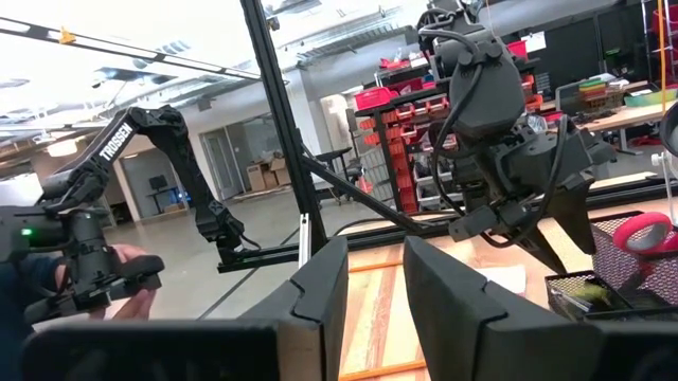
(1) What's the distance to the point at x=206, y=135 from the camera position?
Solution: 498 cm
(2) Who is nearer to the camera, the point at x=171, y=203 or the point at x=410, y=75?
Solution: the point at x=410, y=75
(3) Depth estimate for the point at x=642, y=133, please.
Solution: 355 cm
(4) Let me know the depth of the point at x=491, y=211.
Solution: 33 cm
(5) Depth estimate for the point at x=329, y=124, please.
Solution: 509 cm
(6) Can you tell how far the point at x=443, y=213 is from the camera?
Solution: 81 cm
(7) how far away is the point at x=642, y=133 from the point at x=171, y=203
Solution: 579 cm
